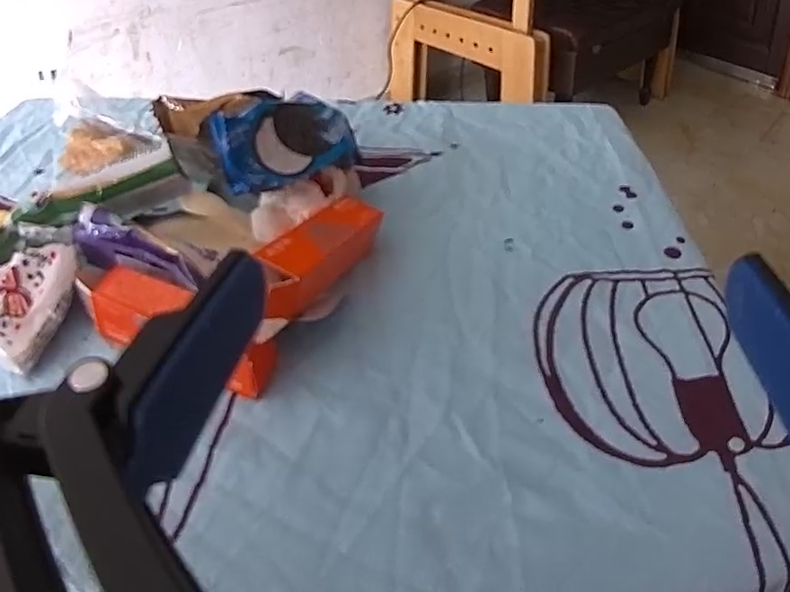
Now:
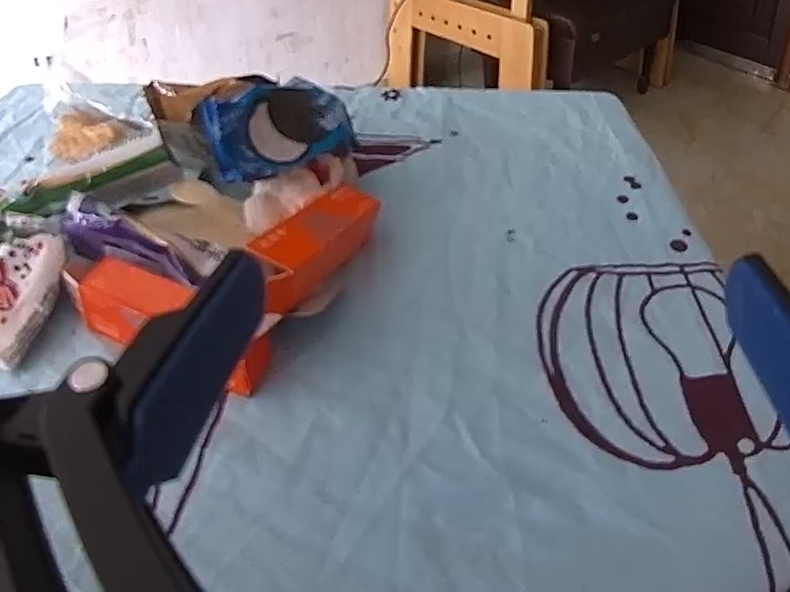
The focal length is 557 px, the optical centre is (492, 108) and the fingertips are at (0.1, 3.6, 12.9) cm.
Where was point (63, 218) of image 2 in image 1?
[75, 229]
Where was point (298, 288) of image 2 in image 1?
[303, 295]
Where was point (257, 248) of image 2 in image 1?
[264, 256]
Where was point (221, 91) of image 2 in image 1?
[228, 106]
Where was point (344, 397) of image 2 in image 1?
[346, 398]
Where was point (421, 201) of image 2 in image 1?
[422, 211]
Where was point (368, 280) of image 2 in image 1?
[370, 287]
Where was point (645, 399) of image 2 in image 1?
[638, 400]
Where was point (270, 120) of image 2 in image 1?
[276, 134]
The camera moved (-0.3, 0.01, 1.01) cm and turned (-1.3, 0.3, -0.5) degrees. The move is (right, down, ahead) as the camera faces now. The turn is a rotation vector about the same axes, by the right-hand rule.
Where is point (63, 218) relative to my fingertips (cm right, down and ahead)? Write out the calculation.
Match in image 1: (75, 229)
Lens distortion: too large to triangulate
Depth ~ 20.5 cm
Right of the camera ~ -20.8 cm
Down from the camera ~ 5.3 cm
From the fingertips = (right, down, depth) - fingertips = (-20.8, 5.3, 20.5) - (0.1, 3.6, 12.9) = (-20.9, 1.7, 7.6) cm
Would closing now pinch that exact spot? no
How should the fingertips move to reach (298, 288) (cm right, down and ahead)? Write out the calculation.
Match in image 1: (303, 295)
Lens distortion: too large to triangulate
Depth ~ 19.7 cm
Right of the camera ~ -7.5 cm
Down from the camera ~ 6.9 cm
From the fingertips = (right, down, depth) - fingertips = (-7.5, 6.9, 19.7) - (0.1, 3.6, 12.9) = (-7.6, 3.3, 6.8) cm
Would closing now pinch that exact spot? no
